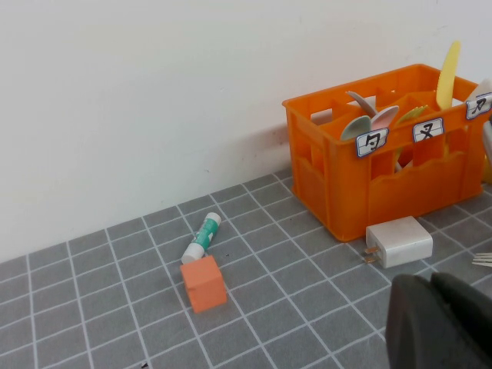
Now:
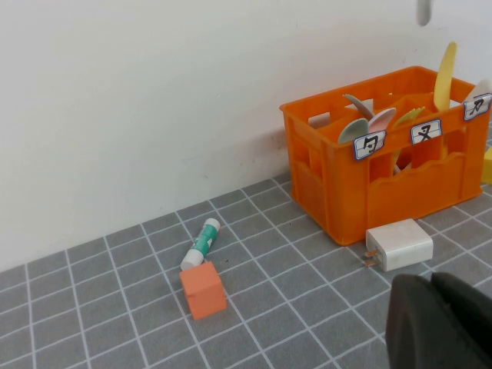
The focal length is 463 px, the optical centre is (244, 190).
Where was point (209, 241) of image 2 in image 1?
[210, 235]
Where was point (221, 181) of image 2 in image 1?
[222, 176]
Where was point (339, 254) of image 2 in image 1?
[339, 250]
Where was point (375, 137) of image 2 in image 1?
[377, 135]
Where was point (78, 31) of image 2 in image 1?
[82, 23]
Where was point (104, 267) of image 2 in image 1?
[105, 260]
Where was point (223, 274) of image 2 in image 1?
[223, 268]
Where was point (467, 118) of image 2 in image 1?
[469, 116]
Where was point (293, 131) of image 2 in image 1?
[295, 126]
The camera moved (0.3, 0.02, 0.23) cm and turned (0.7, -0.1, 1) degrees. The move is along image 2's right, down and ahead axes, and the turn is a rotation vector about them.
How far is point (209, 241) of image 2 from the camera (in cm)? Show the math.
Match in image 1: (210, 235)
Lens distortion: small
Corrected for the turn = (210, 235) rotated by (-0.7, 0.1, -1) degrees = (212, 241)
Parallax in x = 212 − 209 = 3 px, too small to triangulate
Depth by eye ≈ 55.4 cm
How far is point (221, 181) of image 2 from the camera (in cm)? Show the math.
Match in image 1: (222, 176)
Lens distortion: small
Corrected for the turn = (222, 176) rotated by (-0.7, 0.1, -1) degrees = (223, 182)
Parallax in x = 223 − 221 = 2 px, too small to triangulate
Depth by eye ≈ 65.8 cm
